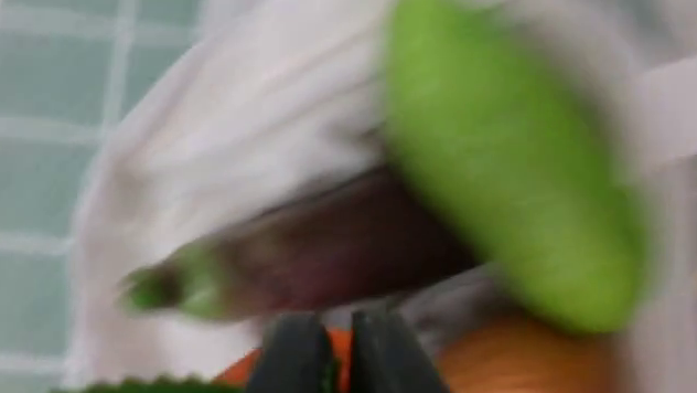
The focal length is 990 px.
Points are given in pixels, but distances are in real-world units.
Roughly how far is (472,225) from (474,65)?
4.9 centimetres

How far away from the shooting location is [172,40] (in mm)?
370

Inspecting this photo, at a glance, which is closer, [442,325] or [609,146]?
[609,146]

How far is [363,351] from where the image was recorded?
0.105 metres

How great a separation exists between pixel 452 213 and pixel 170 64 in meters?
0.132

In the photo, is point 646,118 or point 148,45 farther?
point 148,45

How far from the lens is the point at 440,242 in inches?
12.58

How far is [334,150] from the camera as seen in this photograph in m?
0.319

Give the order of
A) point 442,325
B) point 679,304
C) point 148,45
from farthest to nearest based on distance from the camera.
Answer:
point 148,45
point 442,325
point 679,304

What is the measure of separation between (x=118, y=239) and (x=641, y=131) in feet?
0.513

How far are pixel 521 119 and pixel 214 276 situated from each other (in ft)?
0.319

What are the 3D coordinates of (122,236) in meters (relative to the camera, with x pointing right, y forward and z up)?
(-0.070, 0.307, -0.012)

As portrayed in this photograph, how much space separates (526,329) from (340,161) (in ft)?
0.253

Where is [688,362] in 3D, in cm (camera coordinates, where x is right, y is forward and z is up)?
(9.8, 29.6, -4.8)

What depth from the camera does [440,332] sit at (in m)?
0.332

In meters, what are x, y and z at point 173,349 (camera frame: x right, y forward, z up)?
(-0.053, 0.306, -0.047)

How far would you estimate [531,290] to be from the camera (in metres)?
0.298

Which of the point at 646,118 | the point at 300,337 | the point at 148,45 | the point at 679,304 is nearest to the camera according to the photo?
the point at 300,337

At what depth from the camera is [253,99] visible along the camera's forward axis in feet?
1.022

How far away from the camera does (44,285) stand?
35.0 cm

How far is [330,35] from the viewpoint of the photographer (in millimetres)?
302

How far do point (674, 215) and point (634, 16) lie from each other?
0.125m
